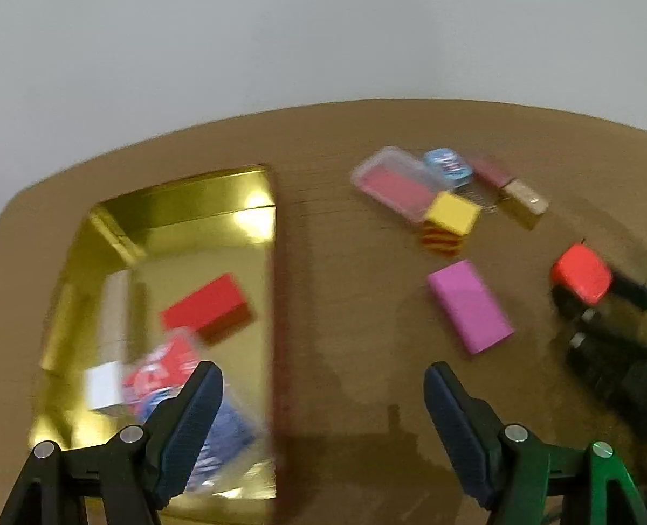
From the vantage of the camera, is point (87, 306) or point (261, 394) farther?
point (87, 306)

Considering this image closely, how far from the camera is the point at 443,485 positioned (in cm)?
14.6

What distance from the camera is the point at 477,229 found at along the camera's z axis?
0.234 meters

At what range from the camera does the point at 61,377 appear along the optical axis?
17.7 centimetres

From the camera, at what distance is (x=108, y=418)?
7.31 inches

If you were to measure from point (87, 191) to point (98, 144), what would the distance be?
0.080 metres

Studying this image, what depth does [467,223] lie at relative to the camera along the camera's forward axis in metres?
0.213

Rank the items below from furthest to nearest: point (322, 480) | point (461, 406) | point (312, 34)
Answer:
point (312, 34)
point (322, 480)
point (461, 406)

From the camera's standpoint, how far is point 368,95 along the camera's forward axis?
331 mm

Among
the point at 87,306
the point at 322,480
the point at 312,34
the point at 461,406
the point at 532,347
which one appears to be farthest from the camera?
the point at 312,34

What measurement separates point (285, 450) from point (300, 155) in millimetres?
246

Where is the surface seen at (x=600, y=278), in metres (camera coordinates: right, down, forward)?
(0.202, 0.009, 0.181)

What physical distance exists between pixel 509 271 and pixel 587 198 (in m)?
0.132

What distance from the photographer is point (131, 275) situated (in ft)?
0.827

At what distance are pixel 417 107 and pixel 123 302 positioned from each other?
33.7cm

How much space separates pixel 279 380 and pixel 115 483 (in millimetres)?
143

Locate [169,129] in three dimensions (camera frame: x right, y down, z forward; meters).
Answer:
(-0.192, -0.168, 0.363)

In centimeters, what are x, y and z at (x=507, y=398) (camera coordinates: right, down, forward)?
(11.0, 8.0, 16.6)

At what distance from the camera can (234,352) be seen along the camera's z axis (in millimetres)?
206

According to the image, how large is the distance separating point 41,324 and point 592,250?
504 millimetres

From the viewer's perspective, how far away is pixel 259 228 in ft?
0.852

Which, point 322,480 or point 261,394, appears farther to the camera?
point 261,394

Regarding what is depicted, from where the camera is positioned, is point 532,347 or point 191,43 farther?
point 191,43
